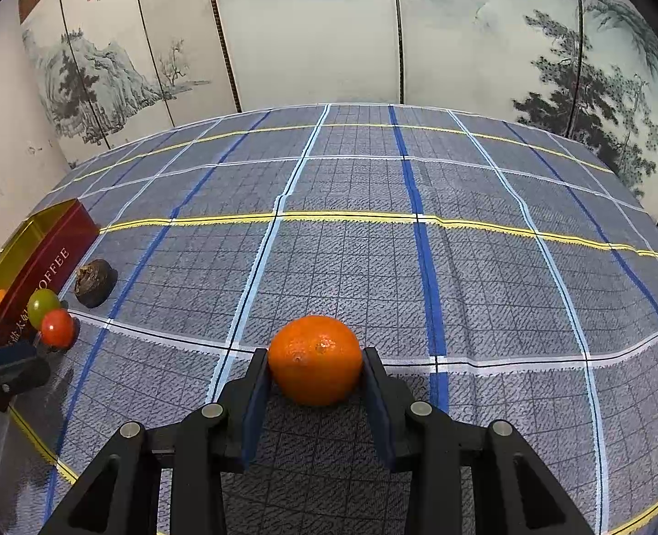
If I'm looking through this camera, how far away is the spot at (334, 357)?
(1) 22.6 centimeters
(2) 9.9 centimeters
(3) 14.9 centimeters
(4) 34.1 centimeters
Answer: 2
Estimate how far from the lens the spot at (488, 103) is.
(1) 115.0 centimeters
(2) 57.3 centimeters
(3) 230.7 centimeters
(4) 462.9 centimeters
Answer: 2
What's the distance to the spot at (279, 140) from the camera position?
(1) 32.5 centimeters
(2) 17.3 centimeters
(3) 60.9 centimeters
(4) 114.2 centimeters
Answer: 1
